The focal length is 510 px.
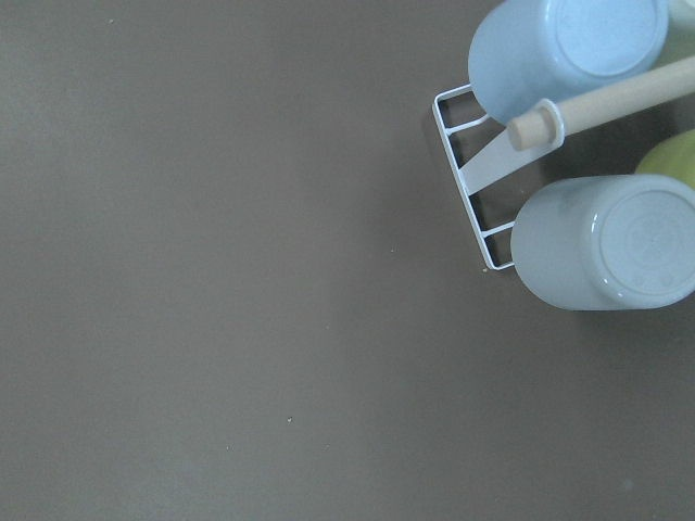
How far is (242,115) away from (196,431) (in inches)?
9.37

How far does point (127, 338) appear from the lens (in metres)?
0.378

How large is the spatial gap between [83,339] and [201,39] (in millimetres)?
241

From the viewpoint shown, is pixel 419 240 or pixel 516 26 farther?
pixel 419 240

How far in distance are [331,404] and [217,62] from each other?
0.268 m

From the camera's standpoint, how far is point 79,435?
1.244 ft

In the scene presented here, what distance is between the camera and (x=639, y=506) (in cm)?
36.7

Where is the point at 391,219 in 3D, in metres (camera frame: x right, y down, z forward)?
(0.032, -0.032, 0.372)

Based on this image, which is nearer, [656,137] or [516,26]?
[516,26]

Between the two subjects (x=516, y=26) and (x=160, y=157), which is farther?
(x=160, y=157)

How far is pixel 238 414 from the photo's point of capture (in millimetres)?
376

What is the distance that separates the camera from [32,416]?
0.380 m

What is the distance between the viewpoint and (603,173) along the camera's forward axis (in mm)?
368

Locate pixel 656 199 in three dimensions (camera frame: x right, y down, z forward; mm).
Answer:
(130, -27, 212)

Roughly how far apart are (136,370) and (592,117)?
1.118 ft

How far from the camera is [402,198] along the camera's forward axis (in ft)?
1.220

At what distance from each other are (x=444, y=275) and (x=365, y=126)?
0.407 ft

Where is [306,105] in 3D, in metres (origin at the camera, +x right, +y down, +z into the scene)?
(-0.031, -0.117, 0.374)

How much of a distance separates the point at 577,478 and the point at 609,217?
0.242 meters

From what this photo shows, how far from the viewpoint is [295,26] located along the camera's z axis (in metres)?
0.374

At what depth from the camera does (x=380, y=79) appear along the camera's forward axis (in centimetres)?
37.2
